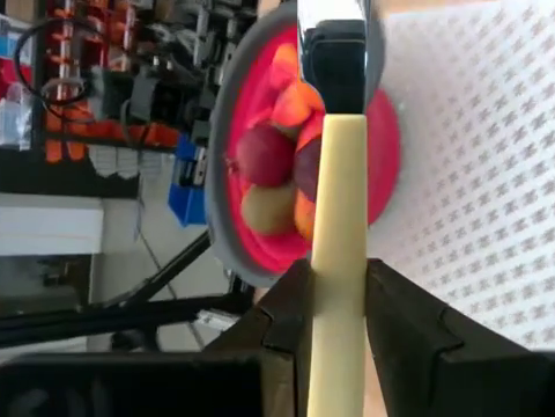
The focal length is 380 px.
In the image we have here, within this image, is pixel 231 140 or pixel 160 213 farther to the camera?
pixel 160 213

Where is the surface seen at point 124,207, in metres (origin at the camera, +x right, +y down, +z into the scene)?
(-1.908, -0.005, 4.782)

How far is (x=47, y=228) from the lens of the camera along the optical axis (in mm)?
4687

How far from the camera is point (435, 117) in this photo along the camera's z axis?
24.0cm

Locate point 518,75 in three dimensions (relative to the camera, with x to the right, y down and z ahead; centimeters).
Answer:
(13.2, -7.3, 19.6)

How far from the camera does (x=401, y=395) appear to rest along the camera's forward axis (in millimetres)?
71

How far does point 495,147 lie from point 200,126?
31.1 centimetres

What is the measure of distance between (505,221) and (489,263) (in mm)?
26

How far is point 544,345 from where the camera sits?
0.181 m

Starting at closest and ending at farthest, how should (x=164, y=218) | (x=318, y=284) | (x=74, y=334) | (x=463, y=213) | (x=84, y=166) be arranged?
1. (x=318, y=284)
2. (x=463, y=213)
3. (x=74, y=334)
4. (x=164, y=218)
5. (x=84, y=166)

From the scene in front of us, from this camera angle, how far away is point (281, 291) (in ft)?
0.268

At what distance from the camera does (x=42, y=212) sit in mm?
4613

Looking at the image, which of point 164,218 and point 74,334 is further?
point 164,218

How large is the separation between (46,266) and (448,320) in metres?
5.607

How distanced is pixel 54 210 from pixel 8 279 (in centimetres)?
99.9

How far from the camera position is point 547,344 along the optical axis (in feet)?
0.590

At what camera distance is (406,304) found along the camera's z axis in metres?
0.073
